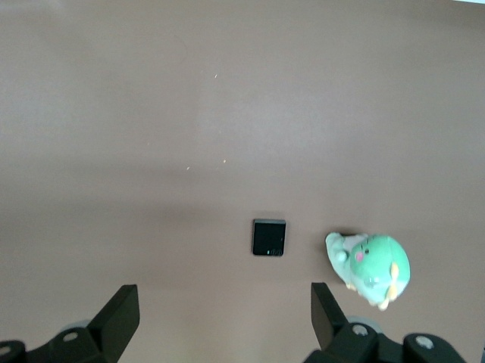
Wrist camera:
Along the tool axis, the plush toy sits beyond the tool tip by 342 millimeters.
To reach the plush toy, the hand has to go right.
